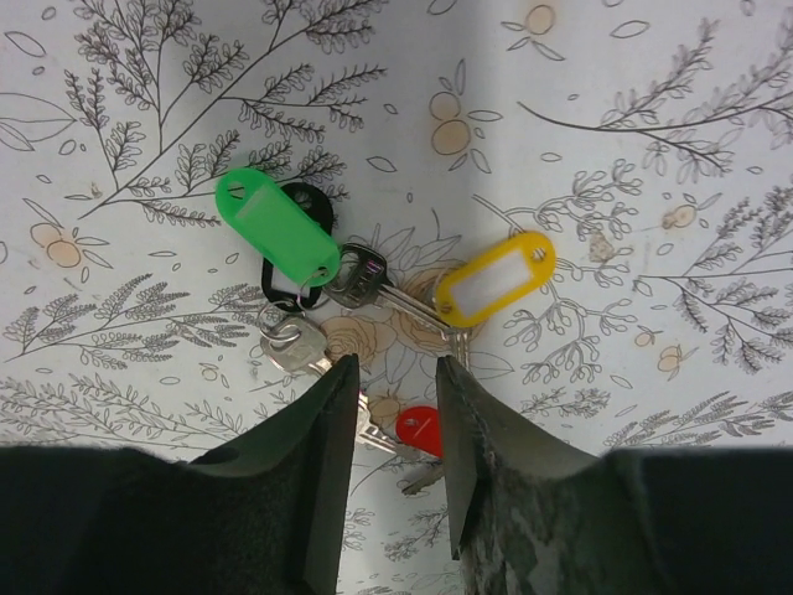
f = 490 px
If a robot told to pick up whichever of the black tag at column 306, row 195 or the yellow-tagged key at column 522, row 263 is on the left grabbed the wrong one, which did it grab? Return JSON. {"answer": "the yellow-tagged key"}
Suppose an object were set at the exact midpoint of the black tag at column 306, row 195 and the yellow-tagged key at column 522, row 263. Would it show up right of the black tag at column 306, row 195 in the image? Return JSON. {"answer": "yes"}
